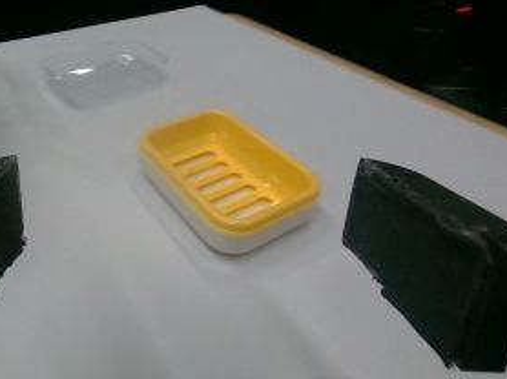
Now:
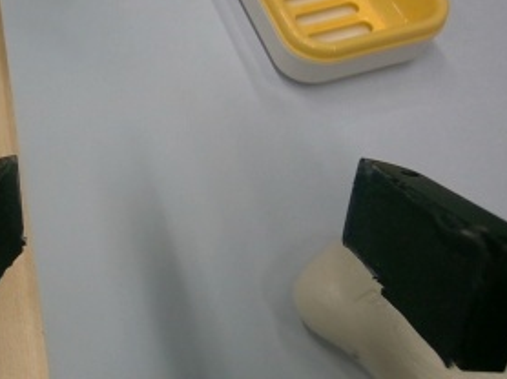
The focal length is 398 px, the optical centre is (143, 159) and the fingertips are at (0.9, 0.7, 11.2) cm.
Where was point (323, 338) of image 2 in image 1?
out of view
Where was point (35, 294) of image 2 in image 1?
out of view
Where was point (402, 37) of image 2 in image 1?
[296, 204]
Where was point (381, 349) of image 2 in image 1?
out of view
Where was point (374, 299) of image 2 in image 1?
out of view
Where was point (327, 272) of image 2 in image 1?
out of view
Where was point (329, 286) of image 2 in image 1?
out of view
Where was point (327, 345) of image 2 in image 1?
out of view
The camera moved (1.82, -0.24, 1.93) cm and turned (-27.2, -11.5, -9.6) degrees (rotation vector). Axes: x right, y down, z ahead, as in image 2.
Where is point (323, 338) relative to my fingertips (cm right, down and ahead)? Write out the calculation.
Match in image 1: out of view, so can't triangulate
Estimated depth ≈ 18.0 cm
Right of the camera = (x - centre x) * depth / focal length = (323 - 143) * 18.0 / 398 = 8.1 cm
Down from the camera = (y - centre y) * depth / focal length = (338 - 159) * 18.0 / 398 = 8.1 cm
From the fingertips = (right, down, depth) - fingertips = (8.1, 8.1, 18.0) - (0.9, 0.7, 11.2) = (7.2, 7.4, 6.8) cm
Between the fingers? no
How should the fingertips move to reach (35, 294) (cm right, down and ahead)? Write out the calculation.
Match in image 1: out of view, so can't triangulate
Estimated depth ≈ 21.2 cm
Right of the camera = (x - centre x) * depth / focal length = (35 - 143) * 21.2 / 398 = -5.8 cm
Down from the camera = (y - centre y) * depth / focal length = (294 - 159) * 21.2 / 398 = 7.2 cm
From the fingertips = (right, down, depth) - fingertips = (-5.8, 7.2, 21.2) - (0.9, 0.7, 11.2) = (-6.7, 6.5, 10.0) cm
Between the fingers? no
